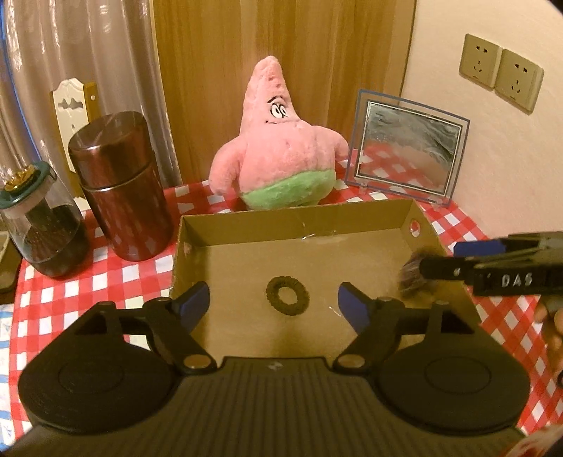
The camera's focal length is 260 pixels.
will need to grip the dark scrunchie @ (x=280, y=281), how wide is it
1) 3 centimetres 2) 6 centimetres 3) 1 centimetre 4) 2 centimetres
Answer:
2) 6 centimetres
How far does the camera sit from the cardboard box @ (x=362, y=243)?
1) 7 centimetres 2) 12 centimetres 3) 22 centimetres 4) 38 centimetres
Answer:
4) 38 centimetres
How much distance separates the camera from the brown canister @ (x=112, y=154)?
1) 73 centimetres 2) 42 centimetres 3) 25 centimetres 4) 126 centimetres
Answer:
3) 25 centimetres
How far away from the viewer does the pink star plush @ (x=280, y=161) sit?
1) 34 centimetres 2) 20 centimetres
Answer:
1) 34 centimetres
